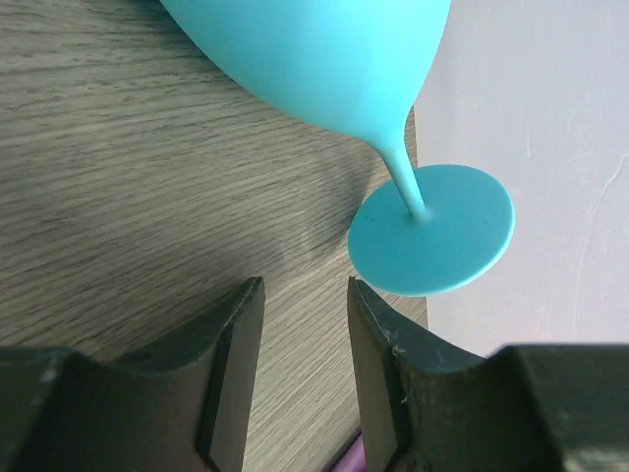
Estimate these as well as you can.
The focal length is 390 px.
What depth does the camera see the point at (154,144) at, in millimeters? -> 117 millimeters.
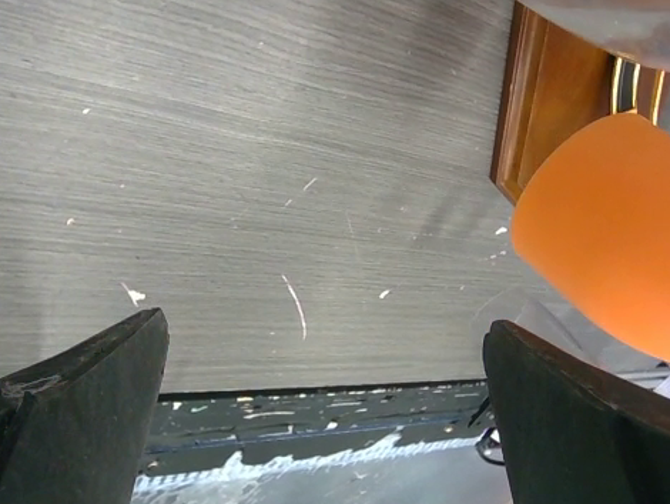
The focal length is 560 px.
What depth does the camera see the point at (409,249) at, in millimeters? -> 418 millimeters.
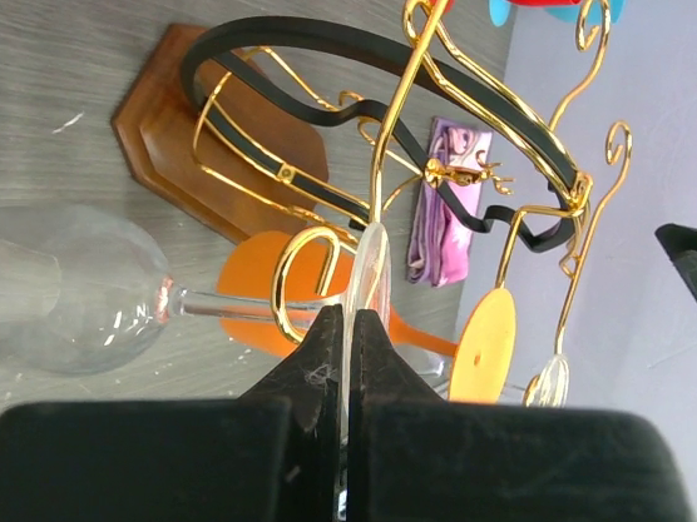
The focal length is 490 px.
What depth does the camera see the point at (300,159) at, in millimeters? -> 481 millimeters.
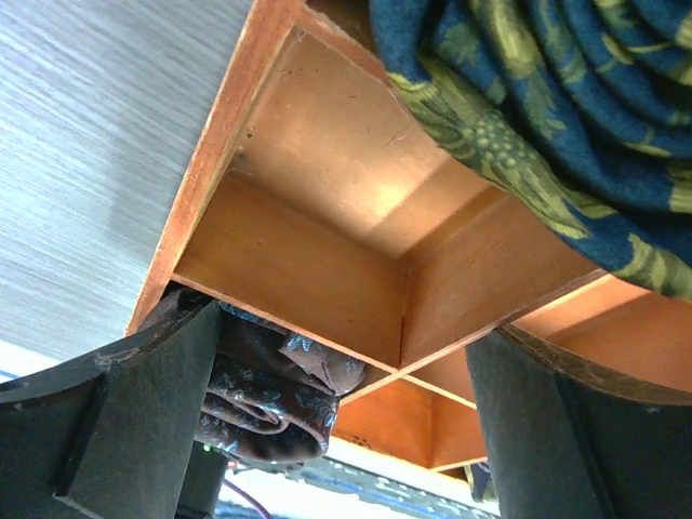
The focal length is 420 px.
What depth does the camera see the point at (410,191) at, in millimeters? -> 149 millimeters.
